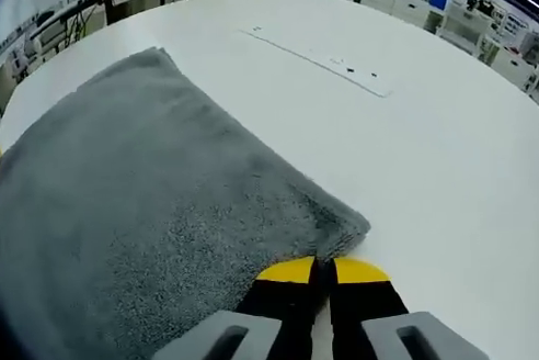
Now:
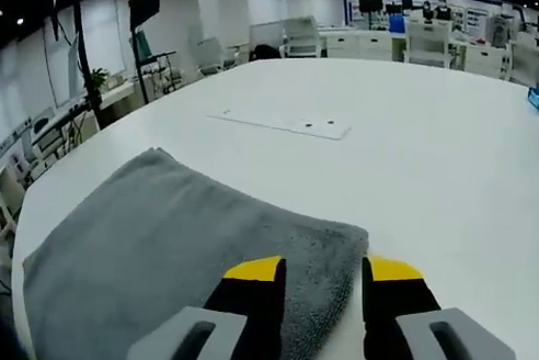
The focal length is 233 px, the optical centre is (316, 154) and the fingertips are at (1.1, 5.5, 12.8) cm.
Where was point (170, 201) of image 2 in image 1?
[158, 112]
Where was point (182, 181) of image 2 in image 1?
[175, 92]
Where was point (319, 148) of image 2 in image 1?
[354, 99]
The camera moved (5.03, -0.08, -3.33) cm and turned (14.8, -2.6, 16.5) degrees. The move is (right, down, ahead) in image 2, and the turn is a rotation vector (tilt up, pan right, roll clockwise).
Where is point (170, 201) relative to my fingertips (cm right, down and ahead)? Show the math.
In image 1: (158, 112)
Lens distortion: too large to triangulate
Depth by eye ≈ 22.2 cm
Right of the camera ≈ -16.6 cm
Down from the camera ≈ 5.3 cm
From the fingertips = (right, down, depth) − fingertips = (-16.6, 5.3, 22.2) − (1.1, 5.5, 12.8) = (-17.7, -0.2, 9.4) cm
Between the fingers? no
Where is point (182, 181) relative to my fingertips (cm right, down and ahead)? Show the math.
In image 1: (175, 92)
Lens distortion: too large to triangulate
Depth by eye ≈ 25.3 cm
Right of the camera ≈ -16.7 cm
Down from the camera ≈ 3.4 cm
From the fingertips = (right, down, depth) − fingertips = (-16.7, 3.4, 25.3) − (1.1, 5.5, 12.8) = (-17.8, -2.1, 12.5) cm
Between the fingers? no
